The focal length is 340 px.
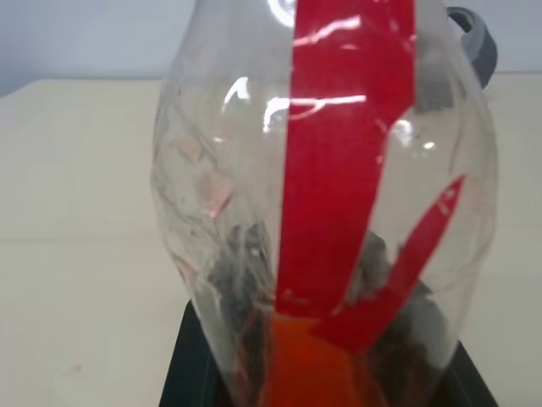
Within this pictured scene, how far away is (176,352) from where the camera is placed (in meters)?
0.062

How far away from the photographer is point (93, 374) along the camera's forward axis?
14.0 centimetres

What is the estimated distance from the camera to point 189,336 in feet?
0.213

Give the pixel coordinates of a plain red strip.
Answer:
(338, 160)

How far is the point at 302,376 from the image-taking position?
0.175 feet

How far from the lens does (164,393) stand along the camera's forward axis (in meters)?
0.056

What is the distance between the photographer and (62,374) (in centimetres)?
13.9

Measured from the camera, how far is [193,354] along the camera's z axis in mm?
61
